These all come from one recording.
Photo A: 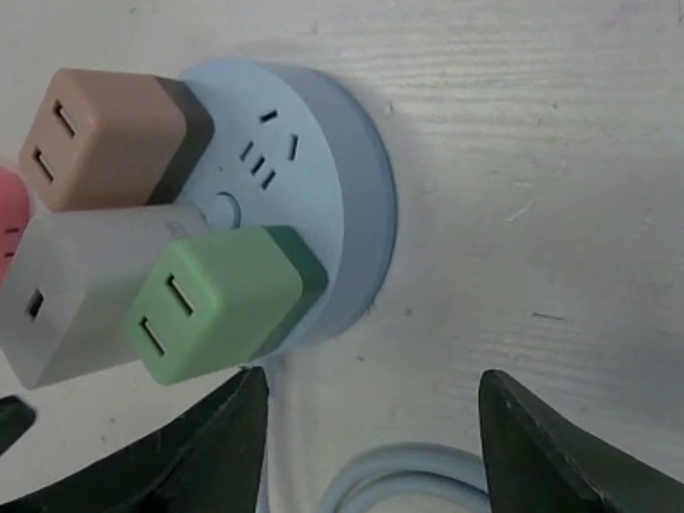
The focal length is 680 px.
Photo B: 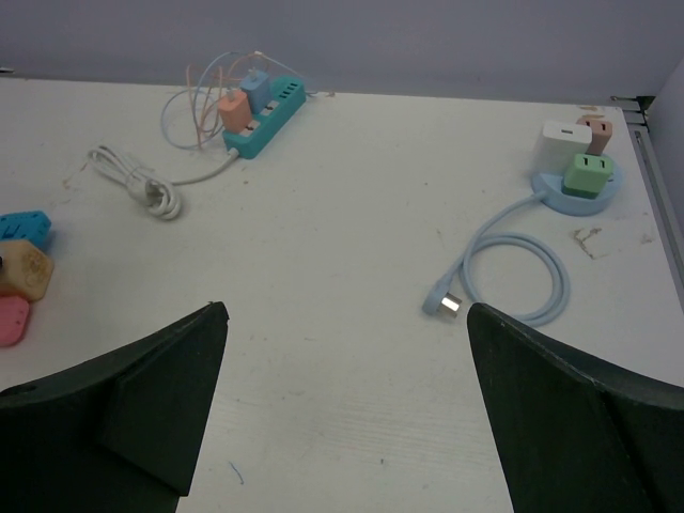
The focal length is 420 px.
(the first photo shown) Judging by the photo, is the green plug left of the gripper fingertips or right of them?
Left
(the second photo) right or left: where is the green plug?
Right
